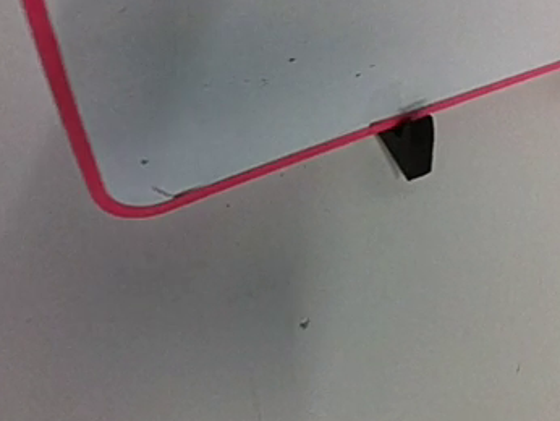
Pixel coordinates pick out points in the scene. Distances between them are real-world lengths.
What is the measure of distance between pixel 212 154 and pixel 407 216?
105 millimetres

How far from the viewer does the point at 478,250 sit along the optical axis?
10.21 inches

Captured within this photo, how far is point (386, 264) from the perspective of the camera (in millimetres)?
248

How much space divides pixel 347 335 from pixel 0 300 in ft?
0.49

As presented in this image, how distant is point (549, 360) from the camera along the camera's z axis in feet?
0.82

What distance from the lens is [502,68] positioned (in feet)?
0.80

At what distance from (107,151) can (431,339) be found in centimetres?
16.3

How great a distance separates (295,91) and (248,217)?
7.0 cm

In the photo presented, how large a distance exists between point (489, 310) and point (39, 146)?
22.5cm

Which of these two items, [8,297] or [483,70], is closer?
[8,297]

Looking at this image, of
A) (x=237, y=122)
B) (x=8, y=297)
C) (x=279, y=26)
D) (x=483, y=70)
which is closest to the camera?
(x=279, y=26)

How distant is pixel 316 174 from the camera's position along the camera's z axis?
0.25m

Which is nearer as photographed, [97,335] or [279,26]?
[279,26]

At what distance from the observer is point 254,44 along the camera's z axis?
0.541 ft

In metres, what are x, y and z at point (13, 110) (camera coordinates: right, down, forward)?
(-0.126, -0.046, 0.237)

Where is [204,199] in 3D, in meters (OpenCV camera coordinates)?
(-0.033, -0.005, 0.240)

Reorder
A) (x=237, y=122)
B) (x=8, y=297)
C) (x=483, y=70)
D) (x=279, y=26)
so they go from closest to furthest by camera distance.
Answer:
1. (x=279, y=26)
2. (x=237, y=122)
3. (x=8, y=297)
4. (x=483, y=70)

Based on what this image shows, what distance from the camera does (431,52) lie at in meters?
0.21

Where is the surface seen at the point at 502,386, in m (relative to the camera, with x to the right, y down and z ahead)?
(0.106, 0.086, 0.242)

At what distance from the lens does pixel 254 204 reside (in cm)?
24.4

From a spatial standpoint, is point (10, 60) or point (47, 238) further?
point (10, 60)

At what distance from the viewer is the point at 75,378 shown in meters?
0.21
